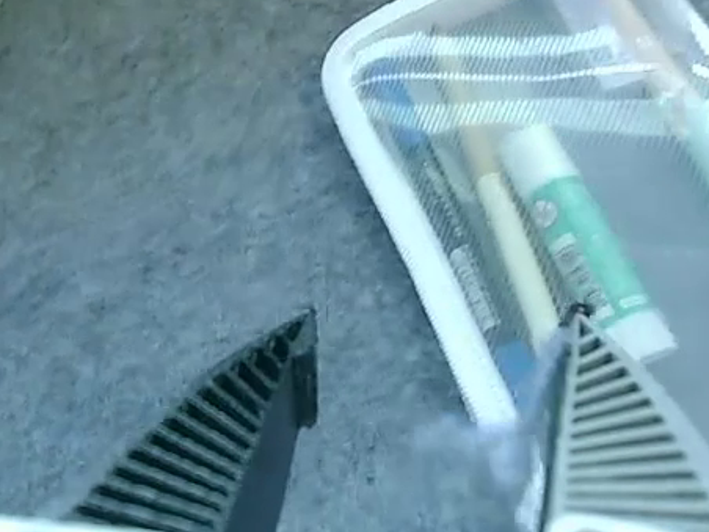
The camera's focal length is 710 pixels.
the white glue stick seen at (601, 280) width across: 2.0 cm
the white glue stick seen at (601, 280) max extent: 8.5 cm
